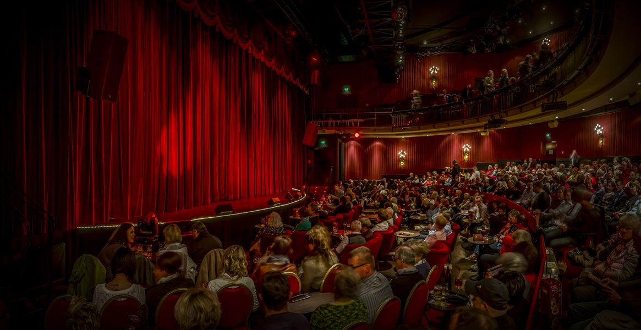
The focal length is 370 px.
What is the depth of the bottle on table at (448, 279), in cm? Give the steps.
Endpoints: (448, 263), (448, 291)
Physical size: about 33.9 cm
Size in pixels = 291 - 263 = 28 px
Distance from the camera = focal length * physical size / size in pixels = 370 * 33.9 / 28 = 448.0 cm
